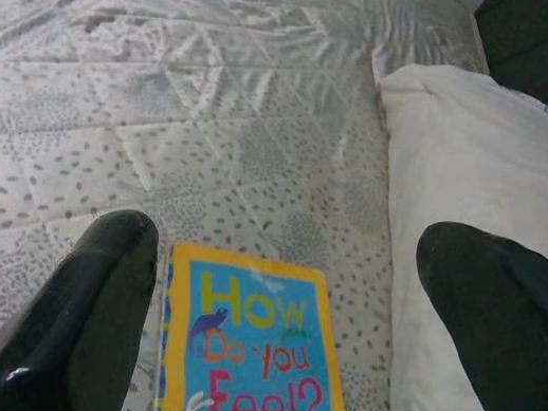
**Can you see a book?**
yes

